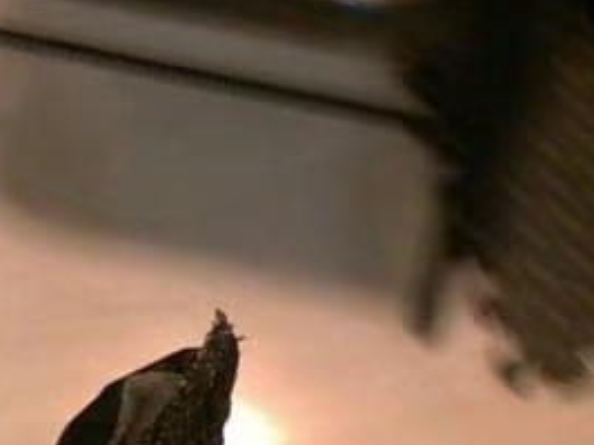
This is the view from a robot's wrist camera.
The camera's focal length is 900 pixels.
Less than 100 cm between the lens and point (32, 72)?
yes
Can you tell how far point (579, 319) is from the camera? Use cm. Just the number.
74.4
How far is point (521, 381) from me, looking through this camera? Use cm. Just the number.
72.1
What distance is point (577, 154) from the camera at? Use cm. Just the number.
79.2
